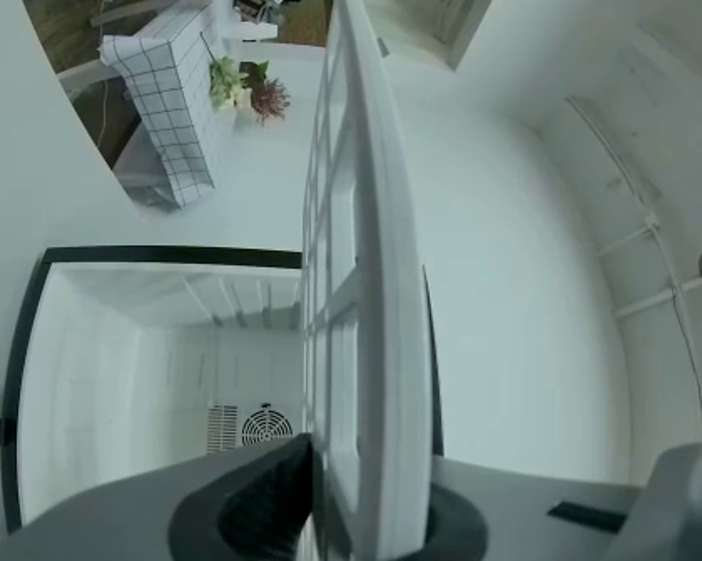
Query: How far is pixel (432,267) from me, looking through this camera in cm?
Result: 99.8 cm
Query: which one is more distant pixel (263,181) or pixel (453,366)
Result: Pixel (263,181)
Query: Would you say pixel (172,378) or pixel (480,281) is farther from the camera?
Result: Pixel (480,281)
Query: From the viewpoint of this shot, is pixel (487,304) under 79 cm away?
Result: No
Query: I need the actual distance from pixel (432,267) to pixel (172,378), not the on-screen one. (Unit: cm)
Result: 92.8 cm
